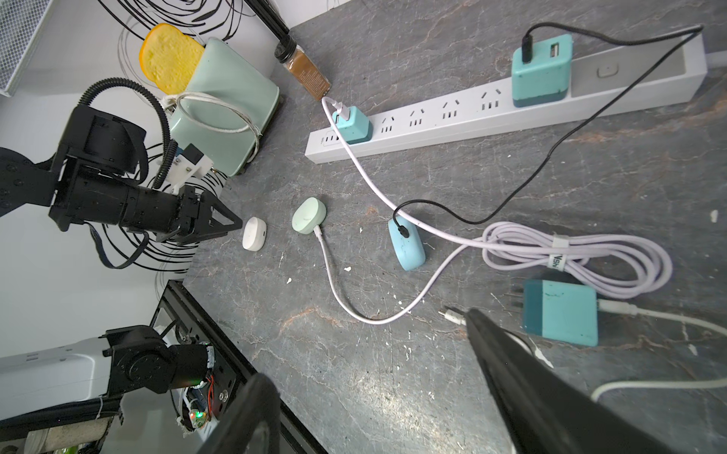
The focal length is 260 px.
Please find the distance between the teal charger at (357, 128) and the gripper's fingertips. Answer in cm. 32.0 centimeters
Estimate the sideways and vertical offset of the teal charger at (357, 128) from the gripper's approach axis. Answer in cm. 0.7 centimeters left; 4.3 centimeters up
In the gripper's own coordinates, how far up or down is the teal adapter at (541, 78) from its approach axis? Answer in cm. 9.7 centimeters up
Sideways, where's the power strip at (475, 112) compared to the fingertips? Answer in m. 0.132 meters right
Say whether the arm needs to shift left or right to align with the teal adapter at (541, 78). right
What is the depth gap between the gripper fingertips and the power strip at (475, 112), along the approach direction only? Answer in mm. 258 millimeters
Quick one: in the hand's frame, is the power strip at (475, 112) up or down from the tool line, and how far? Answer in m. 0.066 meters up
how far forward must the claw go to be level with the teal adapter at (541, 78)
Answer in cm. 20.4 centimeters
